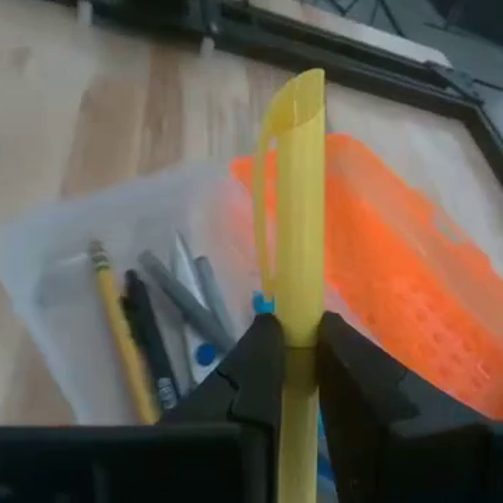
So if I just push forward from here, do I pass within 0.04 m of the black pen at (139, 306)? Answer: nope
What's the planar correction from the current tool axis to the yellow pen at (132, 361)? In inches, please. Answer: 2.5 in left; 2.4 in down
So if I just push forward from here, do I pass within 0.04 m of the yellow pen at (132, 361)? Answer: nope
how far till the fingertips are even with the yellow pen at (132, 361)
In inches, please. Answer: 3.1 in
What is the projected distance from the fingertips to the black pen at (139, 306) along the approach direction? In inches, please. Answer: 4.0 in
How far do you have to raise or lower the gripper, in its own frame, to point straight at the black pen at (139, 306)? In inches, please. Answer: 1.8 in down
